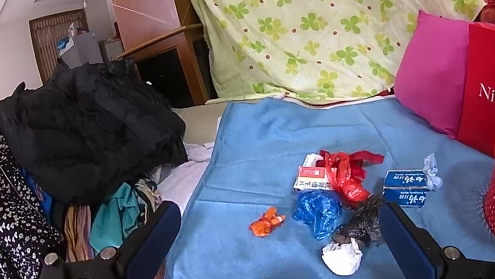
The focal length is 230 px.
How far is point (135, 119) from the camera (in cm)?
46.4
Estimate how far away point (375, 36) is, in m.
0.944
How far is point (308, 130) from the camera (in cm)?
66.6
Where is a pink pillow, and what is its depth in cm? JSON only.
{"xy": [429, 81], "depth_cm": 55.7}
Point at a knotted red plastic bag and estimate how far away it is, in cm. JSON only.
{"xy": [345, 170], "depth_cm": 41.9}
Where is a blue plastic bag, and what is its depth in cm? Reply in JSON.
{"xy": [319, 210], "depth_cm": 36.5}
